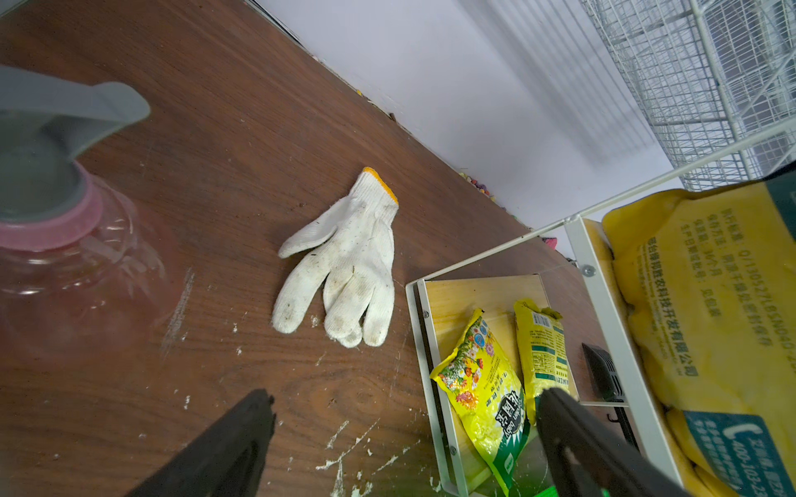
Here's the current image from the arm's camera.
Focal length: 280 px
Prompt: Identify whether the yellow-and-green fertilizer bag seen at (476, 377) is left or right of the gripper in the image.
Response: It's right for the yellow-and-green fertilizer bag seen at (476, 377).

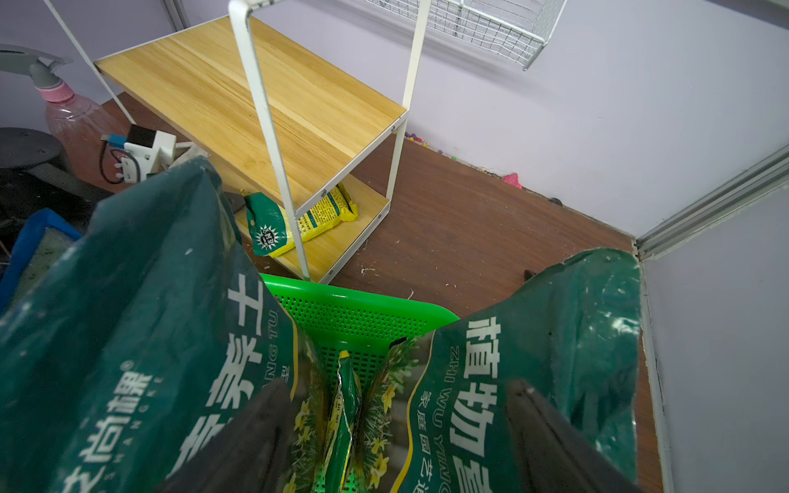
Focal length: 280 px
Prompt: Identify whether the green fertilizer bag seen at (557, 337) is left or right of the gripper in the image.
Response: It's right for the green fertilizer bag seen at (557, 337).

